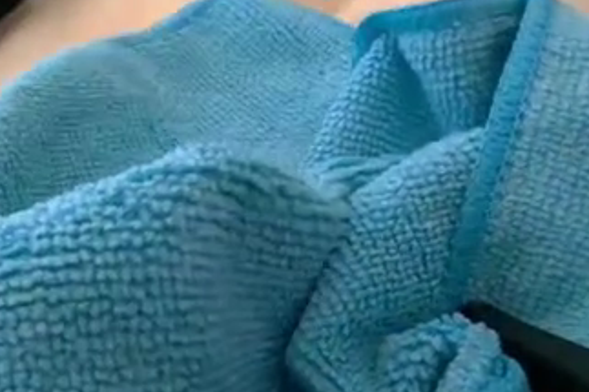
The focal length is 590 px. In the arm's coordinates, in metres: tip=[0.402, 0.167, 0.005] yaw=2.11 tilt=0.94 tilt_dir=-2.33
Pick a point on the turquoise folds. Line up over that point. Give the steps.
Turquoise folds: pixel (223, 278)
Where the gripper would land: (265, 332)
Gap right in the picture ≈ 0.004 m
Gap up in the picture ≈ -0.006 m, after correcting for the viewing angle (in raw pixels, the point is above the landing spot)
Picture right, in the arm's axes = (cos(yaw), sin(yaw)) = (cos(2.11), sin(2.11)) = (-0.513, 0.858)
Picture up, in the arm's axes = (-sin(yaw), cos(yaw)) = (-0.858, -0.513)
Move = gap right × picture right + gap up × picture up = 0.004 × (-0.513, 0.858) + (-0.006) × (-0.858, -0.513) = (0.003, 0.007) m
Goal = tip + move = (0.402, 0.167) + (0.003, 0.007) = (0.405, 0.174) m
Length of the move = √(0.003² + 0.007²) = 0.008 m
Lined up to begin with (within 0.02 m)? 0.008 < 0.02, so yes
